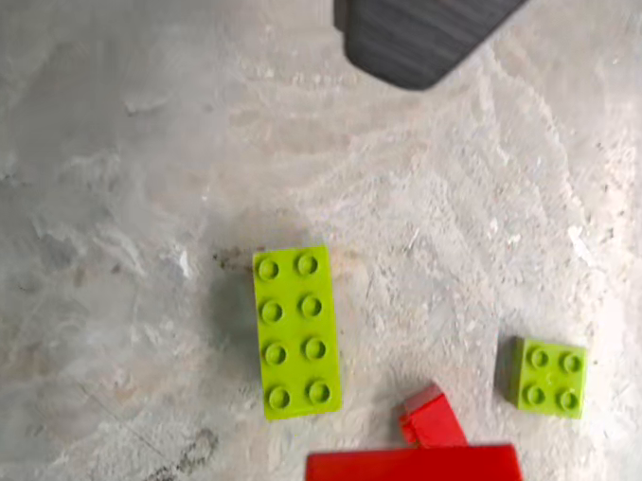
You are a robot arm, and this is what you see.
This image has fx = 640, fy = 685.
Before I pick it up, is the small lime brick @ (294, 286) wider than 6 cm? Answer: no
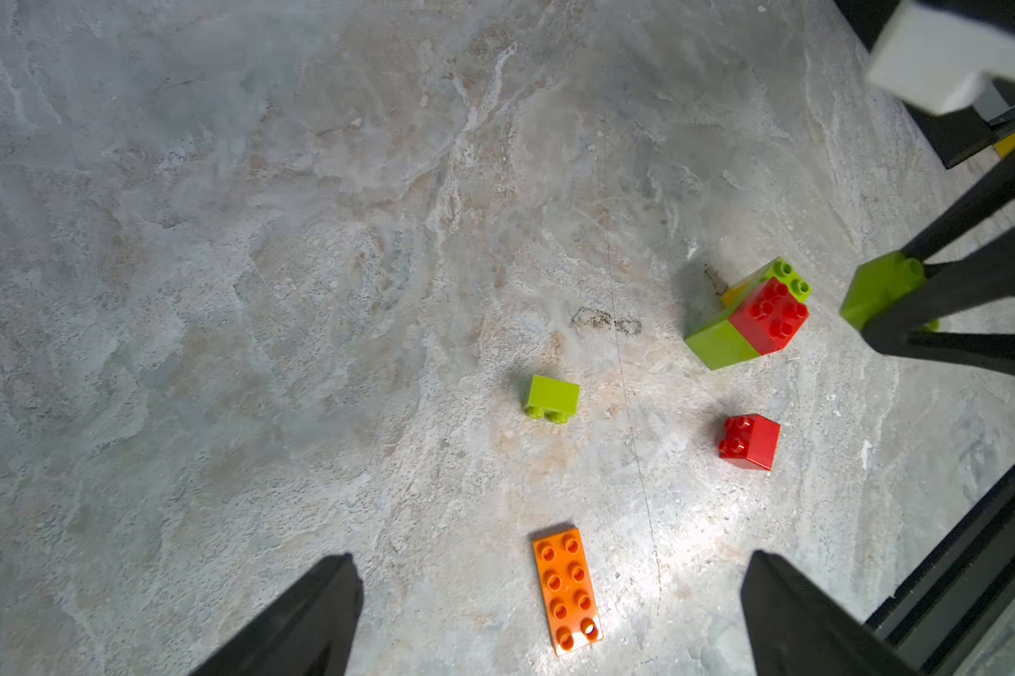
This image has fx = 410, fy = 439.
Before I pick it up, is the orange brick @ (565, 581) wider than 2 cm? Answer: yes
